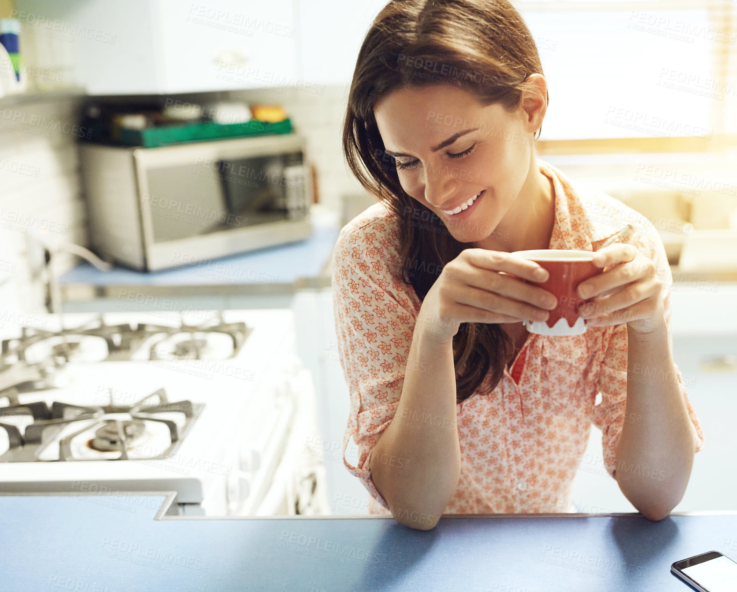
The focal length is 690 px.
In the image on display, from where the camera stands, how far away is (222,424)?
4.43ft

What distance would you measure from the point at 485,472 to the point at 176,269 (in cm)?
151

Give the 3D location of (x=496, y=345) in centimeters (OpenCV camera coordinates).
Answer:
(20, 8, 106)

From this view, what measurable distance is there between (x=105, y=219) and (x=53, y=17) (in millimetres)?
662

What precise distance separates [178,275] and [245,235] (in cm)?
30

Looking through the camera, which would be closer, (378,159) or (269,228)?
(378,159)

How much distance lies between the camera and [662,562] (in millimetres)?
808

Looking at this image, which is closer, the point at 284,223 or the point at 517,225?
the point at 517,225

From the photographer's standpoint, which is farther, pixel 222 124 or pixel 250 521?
pixel 222 124

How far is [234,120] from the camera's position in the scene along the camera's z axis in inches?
96.7

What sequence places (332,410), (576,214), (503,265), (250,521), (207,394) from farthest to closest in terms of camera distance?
1. (332,410)
2. (207,394)
3. (576,214)
4. (250,521)
5. (503,265)

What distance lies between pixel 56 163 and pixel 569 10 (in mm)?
1931

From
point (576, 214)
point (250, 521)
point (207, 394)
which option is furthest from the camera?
point (207, 394)

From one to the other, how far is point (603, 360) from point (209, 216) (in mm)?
1662

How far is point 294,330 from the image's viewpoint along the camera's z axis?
2033mm

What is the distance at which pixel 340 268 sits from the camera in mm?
1048

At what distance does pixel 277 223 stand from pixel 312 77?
53cm

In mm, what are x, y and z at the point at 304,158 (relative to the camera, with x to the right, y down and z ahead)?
(-235, -501, 2516)

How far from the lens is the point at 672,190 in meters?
2.61

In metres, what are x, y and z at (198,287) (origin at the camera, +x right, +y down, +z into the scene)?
(-0.54, -0.03, 2.20)

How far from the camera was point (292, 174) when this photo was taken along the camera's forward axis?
2482mm

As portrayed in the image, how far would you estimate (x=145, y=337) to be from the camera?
5.92 ft

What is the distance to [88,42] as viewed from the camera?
2.15 meters
